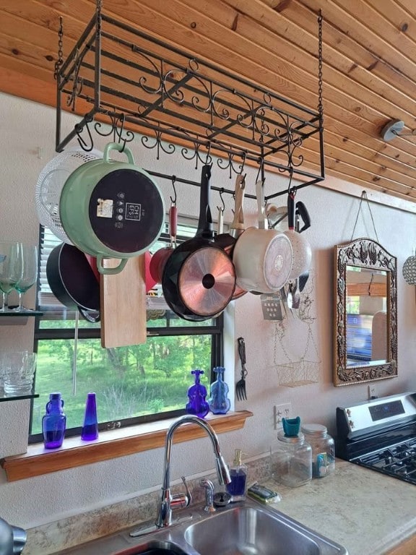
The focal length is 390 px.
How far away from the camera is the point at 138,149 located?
4.80 ft

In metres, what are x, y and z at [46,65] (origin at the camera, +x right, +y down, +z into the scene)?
(-0.51, -0.67, 1.22)

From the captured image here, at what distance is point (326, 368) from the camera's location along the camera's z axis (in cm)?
204

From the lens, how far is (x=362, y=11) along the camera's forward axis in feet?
3.99

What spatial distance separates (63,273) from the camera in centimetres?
105

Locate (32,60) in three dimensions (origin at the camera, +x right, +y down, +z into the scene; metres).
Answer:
(-0.54, -0.67, 1.19)

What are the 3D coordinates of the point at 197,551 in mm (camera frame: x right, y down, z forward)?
(-35, 918, 1301)

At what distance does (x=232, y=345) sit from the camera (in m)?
1.69

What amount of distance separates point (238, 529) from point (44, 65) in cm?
172

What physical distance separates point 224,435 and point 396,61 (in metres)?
1.59

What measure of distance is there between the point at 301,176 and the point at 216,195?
584 millimetres

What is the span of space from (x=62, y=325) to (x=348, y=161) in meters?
1.65

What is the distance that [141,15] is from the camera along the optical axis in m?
1.11

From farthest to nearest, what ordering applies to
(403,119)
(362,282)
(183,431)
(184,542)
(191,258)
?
(362,282) > (403,119) > (183,431) > (184,542) > (191,258)

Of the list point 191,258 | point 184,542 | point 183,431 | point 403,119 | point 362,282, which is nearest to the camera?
point 191,258

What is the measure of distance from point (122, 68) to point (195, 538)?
1.59 m

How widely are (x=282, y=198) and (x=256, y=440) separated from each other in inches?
45.0

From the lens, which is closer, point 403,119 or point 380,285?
point 403,119

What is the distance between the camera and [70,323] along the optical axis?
1.36 meters

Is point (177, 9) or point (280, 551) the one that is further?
point (280, 551)

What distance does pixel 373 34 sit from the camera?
1311 mm

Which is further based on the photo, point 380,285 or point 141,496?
point 380,285

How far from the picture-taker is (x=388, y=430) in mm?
2096
